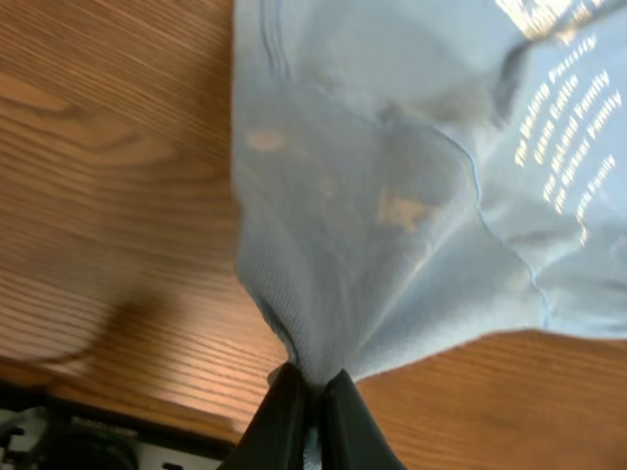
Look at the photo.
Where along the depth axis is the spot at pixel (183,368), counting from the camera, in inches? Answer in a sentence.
Measured from the camera, the spot at pixel (183,368) is 12.7 inches away.
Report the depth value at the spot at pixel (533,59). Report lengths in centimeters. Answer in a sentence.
The range from the camera to the spot at pixel (533,59) is 29.5 centimeters.
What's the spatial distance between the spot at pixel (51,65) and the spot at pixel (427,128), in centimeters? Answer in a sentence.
Going straight from the spot at pixel (51,65) to the spot at pixel (427,128) covers 24.6 centimeters.
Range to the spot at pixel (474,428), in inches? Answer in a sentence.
The spot at pixel (474,428) is at a depth of 15.3 inches.
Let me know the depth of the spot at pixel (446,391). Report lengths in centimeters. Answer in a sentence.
The spot at pixel (446,391) appears at a camera distance of 37.2 centimeters.
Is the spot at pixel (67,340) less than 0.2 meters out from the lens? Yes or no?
no
